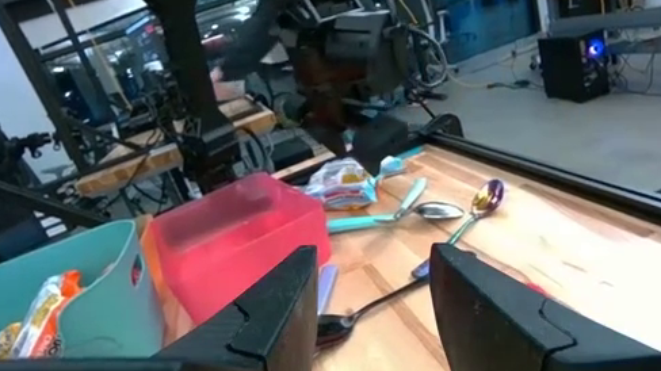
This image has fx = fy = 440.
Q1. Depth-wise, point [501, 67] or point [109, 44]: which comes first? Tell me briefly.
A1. Of point [501, 67] and point [109, 44], the camera is closer to point [109, 44].

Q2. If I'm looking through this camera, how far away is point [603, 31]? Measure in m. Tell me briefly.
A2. From the viewpoint of this photo, point [603, 31] is 3.16 m away.

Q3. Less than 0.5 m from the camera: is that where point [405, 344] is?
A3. yes

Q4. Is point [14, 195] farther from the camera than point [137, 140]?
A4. no

